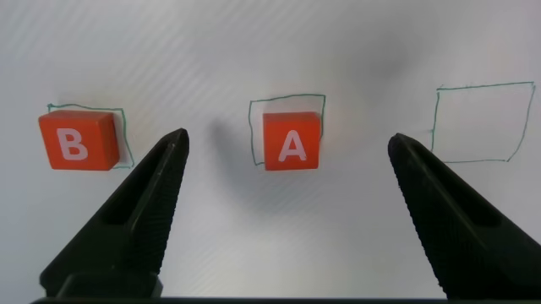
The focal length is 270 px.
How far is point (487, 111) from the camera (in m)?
0.160
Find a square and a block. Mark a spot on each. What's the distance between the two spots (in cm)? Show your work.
Square: at (482, 114), depth: about 16.1 cm
Block: at (78, 131), depth: about 13.7 cm
Offset in the image plane: about 22.4 cm
Depth offset = 16.1 - 13.7 = 2.4 cm
Straight-line distance = sqrt(offset in the image plane^2 + depth offset^2) = sqrt(22.4^2 + 2.4^2) = 22.5 cm
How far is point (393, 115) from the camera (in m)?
0.158
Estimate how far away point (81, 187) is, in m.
0.166
